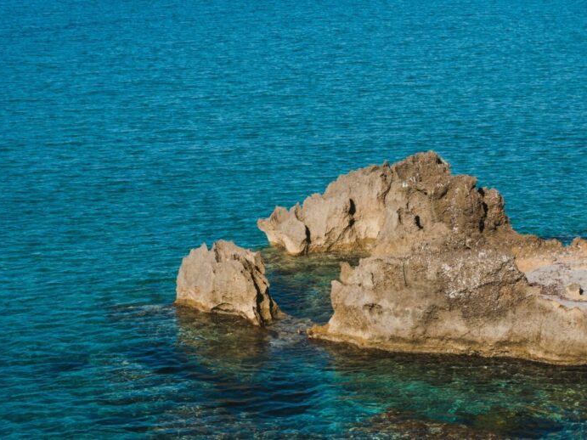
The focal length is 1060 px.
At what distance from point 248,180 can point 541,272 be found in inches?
1150

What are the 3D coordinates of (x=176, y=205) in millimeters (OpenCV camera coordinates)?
(-7679, -974, 69360)

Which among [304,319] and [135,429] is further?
[304,319]

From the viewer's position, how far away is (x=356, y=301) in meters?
45.8

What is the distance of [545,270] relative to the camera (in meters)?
50.1

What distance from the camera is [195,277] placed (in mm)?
50592

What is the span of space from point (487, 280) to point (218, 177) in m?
34.3

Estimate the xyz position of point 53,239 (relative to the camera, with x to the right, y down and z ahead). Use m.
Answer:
(-14.15, 1.13, 62.59)

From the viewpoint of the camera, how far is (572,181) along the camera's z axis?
2830 inches

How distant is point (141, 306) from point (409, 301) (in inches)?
560

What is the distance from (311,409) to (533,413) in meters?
8.49

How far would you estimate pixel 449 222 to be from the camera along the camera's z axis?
52.6 meters

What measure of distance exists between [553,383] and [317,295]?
1390 cm

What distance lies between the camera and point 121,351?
153 ft

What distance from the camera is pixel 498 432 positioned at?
38706mm

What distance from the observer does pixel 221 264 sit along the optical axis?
49.5m

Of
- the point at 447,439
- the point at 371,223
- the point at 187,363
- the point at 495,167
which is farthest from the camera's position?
the point at 495,167

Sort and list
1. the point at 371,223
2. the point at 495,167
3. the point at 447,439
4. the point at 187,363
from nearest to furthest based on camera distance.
the point at 447,439
the point at 187,363
the point at 371,223
the point at 495,167

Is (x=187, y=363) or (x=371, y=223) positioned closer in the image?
(x=187, y=363)

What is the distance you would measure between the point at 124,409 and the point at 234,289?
9471 millimetres

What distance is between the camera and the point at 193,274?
50686 millimetres

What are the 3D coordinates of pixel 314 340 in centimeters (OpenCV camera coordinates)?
(94, 534, 4700)
